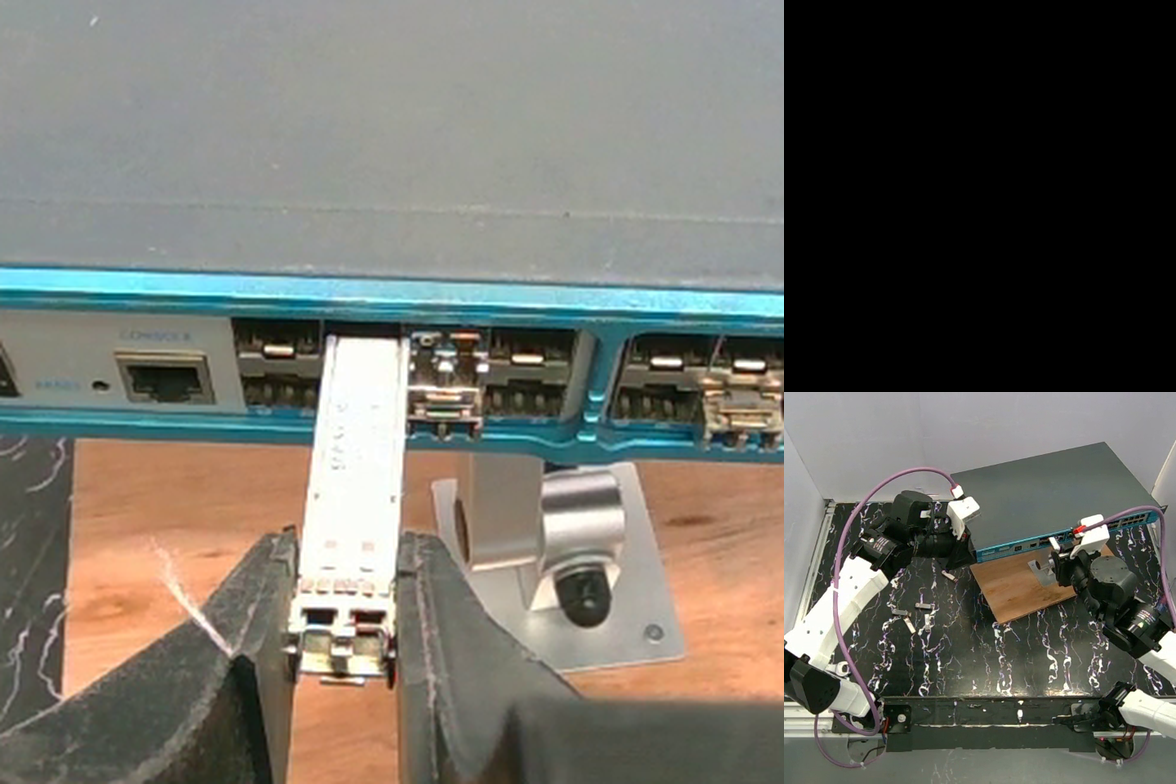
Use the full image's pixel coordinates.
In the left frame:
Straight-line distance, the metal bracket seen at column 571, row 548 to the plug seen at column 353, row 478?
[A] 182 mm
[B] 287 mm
B
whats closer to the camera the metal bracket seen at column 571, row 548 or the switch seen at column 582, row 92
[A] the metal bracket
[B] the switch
B
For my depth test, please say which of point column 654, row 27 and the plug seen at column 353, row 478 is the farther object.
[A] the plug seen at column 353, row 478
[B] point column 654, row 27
B
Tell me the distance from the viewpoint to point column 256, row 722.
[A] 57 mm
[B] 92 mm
B
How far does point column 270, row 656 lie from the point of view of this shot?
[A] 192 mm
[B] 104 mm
B
